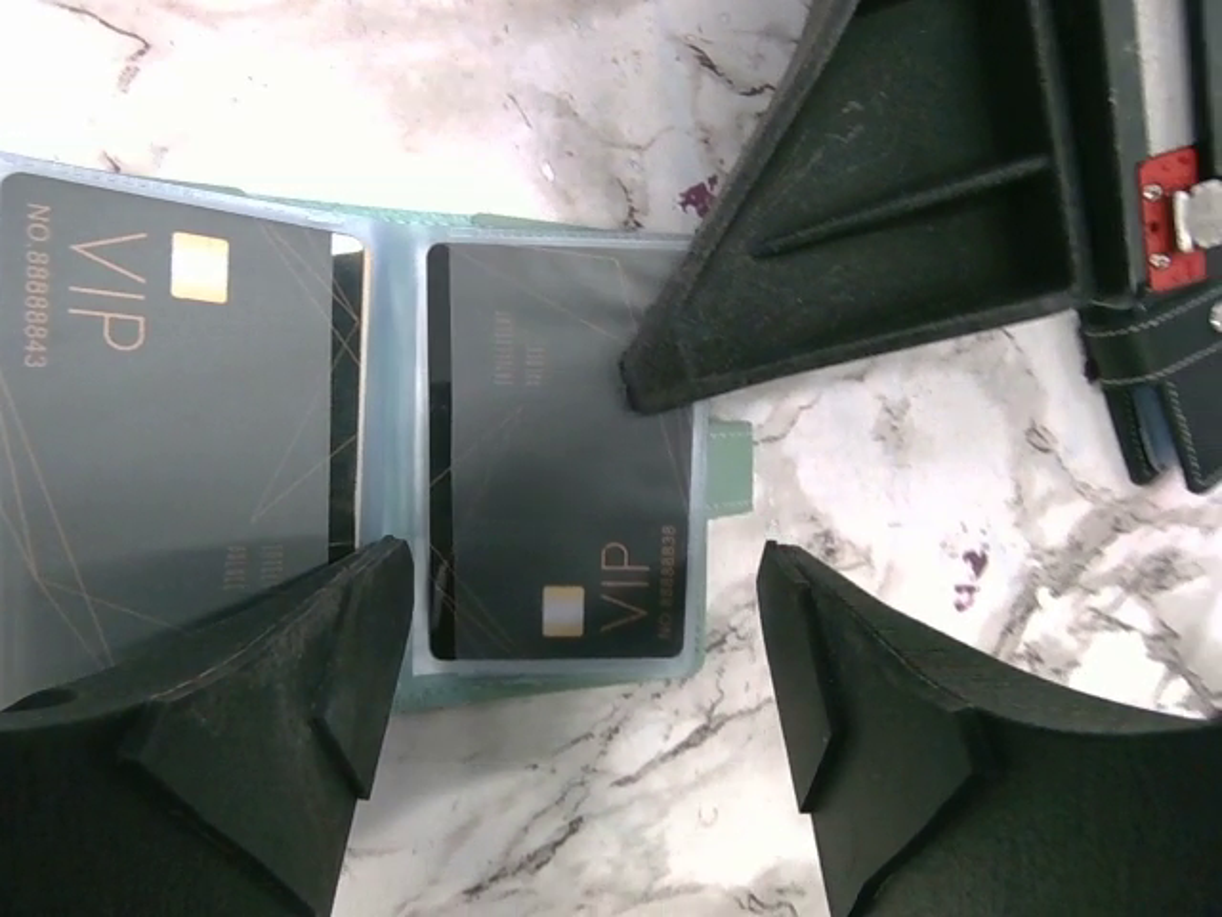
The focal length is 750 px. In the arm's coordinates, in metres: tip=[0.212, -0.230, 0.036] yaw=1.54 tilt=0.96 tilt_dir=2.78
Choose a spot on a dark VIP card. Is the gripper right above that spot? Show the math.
Dark VIP card: at (562, 488)
Where the gripper would land: (570, 559)
Gap right in the picture ≈ -0.002 m
Gap up in the picture ≈ 0.015 m
Picture right, in the arm's axes = (cos(yaw), sin(yaw)) = (cos(1.54), sin(1.54)) = (0.031, 1.000)
Picture up, in the arm's axes = (-sin(yaw), cos(yaw)) = (-1.000, 0.031)
Move = gap right × picture right + gap up × picture up = -0.002 × (0.031, 1.000) + 0.015 × (-1.000, 0.031) = (-0.015, -0.002) m
Goal = tip + move = (0.212, -0.230) + (-0.015, -0.002) = (0.197, -0.232) m
Length of the move = √((-0.015)² + (-0.002)²) = 0.015 m
Lined up (within 0.02 m)? 0.015 < 0.02, so yes
